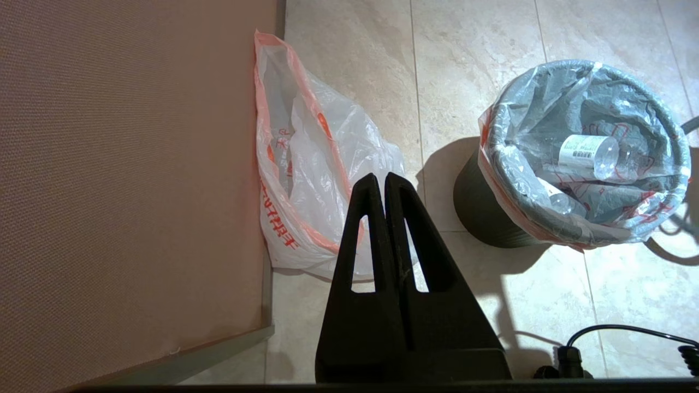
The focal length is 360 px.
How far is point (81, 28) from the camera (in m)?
0.20
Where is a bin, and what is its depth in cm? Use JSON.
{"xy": [481, 210], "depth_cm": 60.0}
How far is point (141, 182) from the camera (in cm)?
24.7
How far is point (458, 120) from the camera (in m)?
0.80
